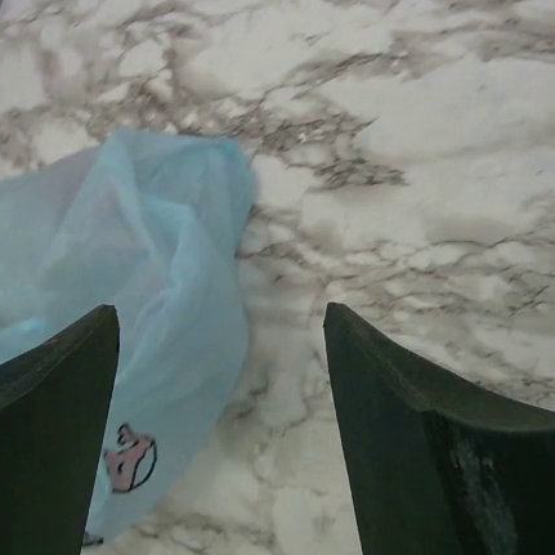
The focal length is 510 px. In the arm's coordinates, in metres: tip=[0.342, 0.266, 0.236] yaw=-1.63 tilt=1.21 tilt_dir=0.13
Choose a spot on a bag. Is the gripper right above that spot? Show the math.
Bag: at (130, 225)
Spot straight below the gripper: (379, 362)
Gap right in the image ≈ -0.129 m
Gap up in the image ≈ 0.086 m
Image right, in the arm's axes = (cos(yaw), sin(yaw)) = (cos(-1.63), sin(-1.63)) = (-0.059, -0.998)
Image up, in the arm's axes = (-sin(yaw), cos(yaw)) = (0.998, -0.059)
Move = gap right × image right + gap up × image up = -0.129 × (-0.059, -0.998) + 0.086 × (0.998, -0.059) = (0.093, 0.124) m
Target = tip + move = (0.342, 0.266) + (0.093, 0.124) = (0.435, 0.390) m
Length of the move = √(0.093² + 0.124²) = 0.155 m
Lined up (within 0.02 m)? 0.155 ≥ 0.02, so no
